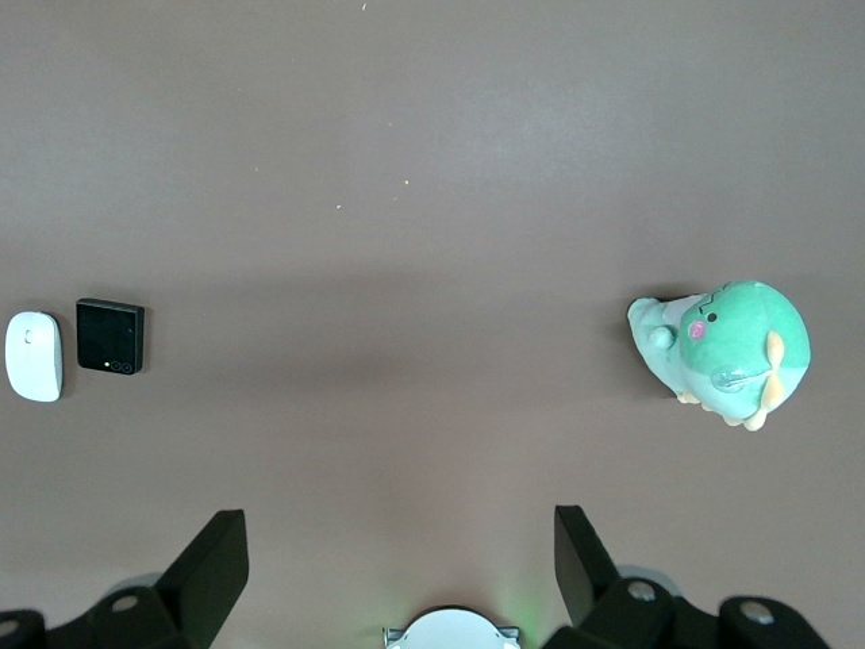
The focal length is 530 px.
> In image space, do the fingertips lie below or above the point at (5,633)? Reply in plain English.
The fingertips appear above the point at (5,633) in the 2D image.
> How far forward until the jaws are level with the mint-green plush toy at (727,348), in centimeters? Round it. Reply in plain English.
The approach depth from the fingertips to the mint-green plush toy at (727,348) is about 28 centimeters.
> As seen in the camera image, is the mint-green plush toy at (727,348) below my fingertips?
No.
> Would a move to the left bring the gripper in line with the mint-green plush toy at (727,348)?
No
